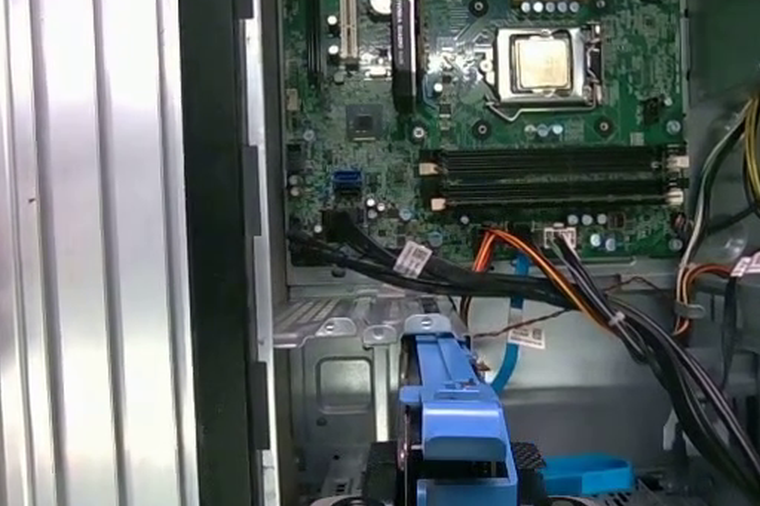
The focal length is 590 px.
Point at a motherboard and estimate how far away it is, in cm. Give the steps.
Location: (483, 73)
Edges: (285, 69), (680, 69)
Apparent size = 680 - 285 = 395 px
True size ≈ 24.3 cm
Distance = focal length * true size / apparent size = 590 * 24.3 / 395 = 36.3 cm
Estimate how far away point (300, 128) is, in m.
0.356
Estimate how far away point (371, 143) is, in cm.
35.7
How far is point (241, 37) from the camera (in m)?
0.204
